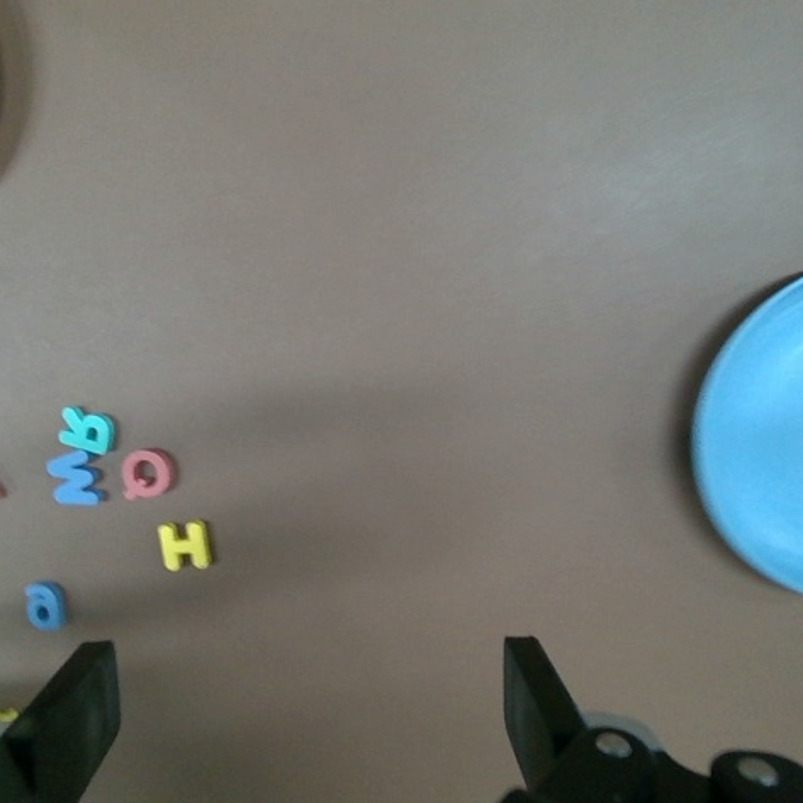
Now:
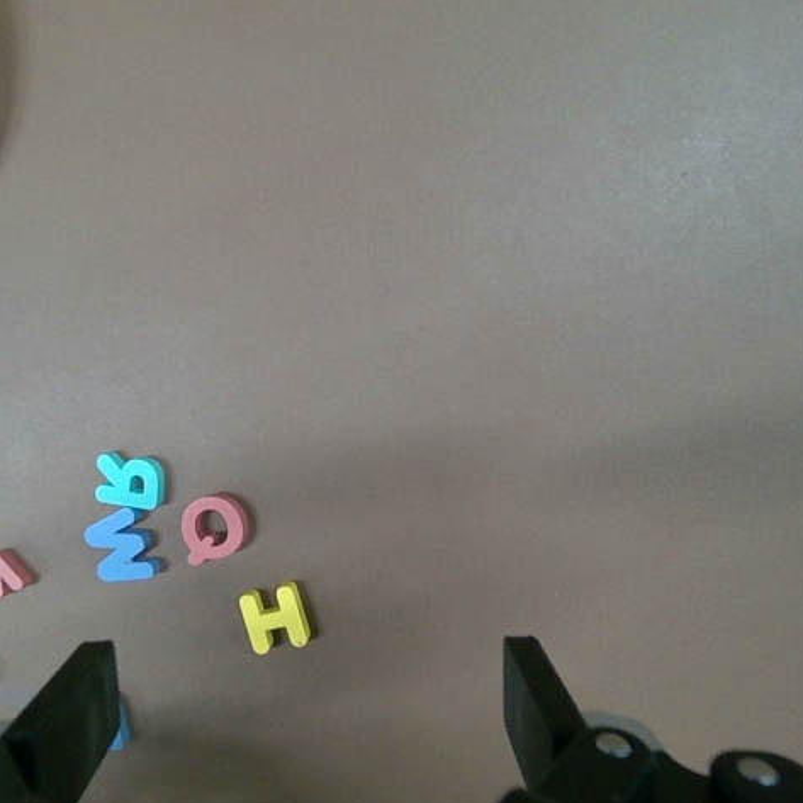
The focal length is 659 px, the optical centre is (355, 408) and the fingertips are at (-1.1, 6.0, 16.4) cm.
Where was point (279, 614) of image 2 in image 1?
[188, 543]
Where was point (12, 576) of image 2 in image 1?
out of view
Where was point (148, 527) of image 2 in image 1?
[97, 466]
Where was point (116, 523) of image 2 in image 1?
[73, 461]
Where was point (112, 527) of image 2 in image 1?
[70, 463]
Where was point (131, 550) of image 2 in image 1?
[82, 482]
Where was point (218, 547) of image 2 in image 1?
[148, 488]
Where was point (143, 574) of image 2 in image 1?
[89, 501]
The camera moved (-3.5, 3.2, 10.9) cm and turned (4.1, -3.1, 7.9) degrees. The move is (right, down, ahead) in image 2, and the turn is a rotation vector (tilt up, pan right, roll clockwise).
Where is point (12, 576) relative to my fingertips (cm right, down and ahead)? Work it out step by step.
In image 1: out of view, so can't triangulate
Estimated depth ≈ 35.2 cm
Right of the camera ≈ -18.5 cm
Down from the camera ≈ 9.1 cm
From the fingertips = (right, down, depth) − fingertips = (-18.5, 9.1, 35.2) − (-1.1, 6.0, 16.4) = (-17.4, 3.1, 18.8) cm
If I closed now, would that point be between the fingertips? no
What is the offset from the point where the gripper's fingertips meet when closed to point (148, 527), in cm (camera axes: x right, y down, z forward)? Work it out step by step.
In image 1: (97, 466)
Lens distortion: small
Without the rotation = (97, 466) rotated by (-4.1, 3.1, -7.9) degrees = (148, 545)
Parallax in y = 545 − 527 = 18 px
Pixels from centre = 545 − 408 = 137 px
Depth = (focal length × move down − pixels from centre × move ahead) / parallax = (659 × 3.2 − 137 × 10.9) / 18 = (2108.8 − 1493.3) / 18 = 615.5 / 18 = 34.2 cm
Right of the camera = (x − centre x) × depth / focal length = (148 − 355) × 34.2 / 659 = -10.7 cm
Down from the camera = (y − centre y) × depth / focal length = (527 − 408) × 34.2 / 659 = 6.2 cm
From the fingertips = (right, down, depth) − fingertips = (-10.7, 6.2, 34.2) − (-1.1, 6.0, 16.4) = (-9.6, 0.2, 17.8) cm
If I closed now, would that point be between the fingertips? no
